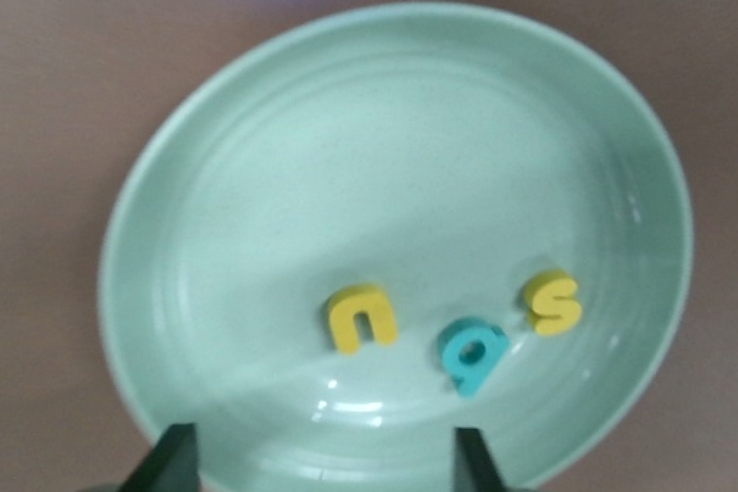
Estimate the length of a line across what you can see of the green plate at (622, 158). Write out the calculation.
Physical size ≈ 19.3 cm
Edges: (113, 379), (676, 154)
Apparent size = √((676 - 113)² + (379 - 154)²) = 606 px
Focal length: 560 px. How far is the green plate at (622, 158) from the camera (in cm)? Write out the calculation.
Depth = focal length · physical size / apparent size = 560 · 19.3 / 606 = 17.8 cm
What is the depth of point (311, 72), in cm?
16.6
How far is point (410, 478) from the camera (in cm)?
23.5
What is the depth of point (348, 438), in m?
0.231
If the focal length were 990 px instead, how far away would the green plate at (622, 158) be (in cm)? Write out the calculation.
Depth = focal length · physical size / apparent size = 990 · 19.3 / 606 = 31.5 cm
